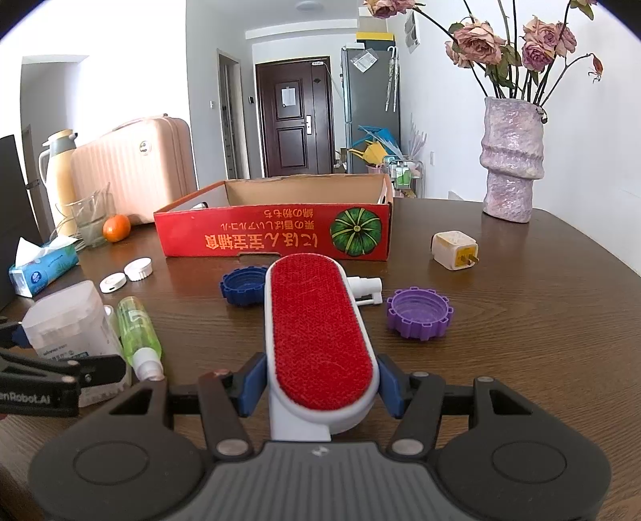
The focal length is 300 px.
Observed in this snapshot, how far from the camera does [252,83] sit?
372.9cm

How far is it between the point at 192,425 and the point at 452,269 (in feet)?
0.976

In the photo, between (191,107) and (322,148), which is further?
(322,148)

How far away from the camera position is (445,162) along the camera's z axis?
1.426 m

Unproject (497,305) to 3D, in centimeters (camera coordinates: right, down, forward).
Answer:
(17.1, 1.6, 25.4)

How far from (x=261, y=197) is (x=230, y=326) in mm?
374

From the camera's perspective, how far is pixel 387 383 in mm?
108

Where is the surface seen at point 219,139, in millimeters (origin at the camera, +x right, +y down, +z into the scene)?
(-1183, -1740, 3001)

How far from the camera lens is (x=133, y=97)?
6.798 ft

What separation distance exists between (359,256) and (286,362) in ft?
0.789

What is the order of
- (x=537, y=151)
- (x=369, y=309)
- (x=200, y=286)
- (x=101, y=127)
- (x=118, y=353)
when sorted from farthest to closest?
(x=101, y=127), (x=537, y=151), (x=200, y=286), (x=369, y=309), (x=118, y=353)

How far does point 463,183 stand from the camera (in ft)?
3.962

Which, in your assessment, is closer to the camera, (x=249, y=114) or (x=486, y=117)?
(x=486, y=117)

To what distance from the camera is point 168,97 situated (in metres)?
2.110

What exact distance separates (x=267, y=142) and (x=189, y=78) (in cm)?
230.2

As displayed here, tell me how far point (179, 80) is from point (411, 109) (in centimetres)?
211.0

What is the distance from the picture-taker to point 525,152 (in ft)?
1.298

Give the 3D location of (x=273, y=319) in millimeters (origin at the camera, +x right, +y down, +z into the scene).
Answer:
(-24, 15, 147)

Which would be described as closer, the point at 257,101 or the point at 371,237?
the point at 371,237

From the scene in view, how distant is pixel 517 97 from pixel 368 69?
8.500 feet

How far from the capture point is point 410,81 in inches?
75.58

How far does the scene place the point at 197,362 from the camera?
21.2cm

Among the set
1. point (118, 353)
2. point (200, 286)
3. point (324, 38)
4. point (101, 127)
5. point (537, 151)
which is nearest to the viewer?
point (118, 353)
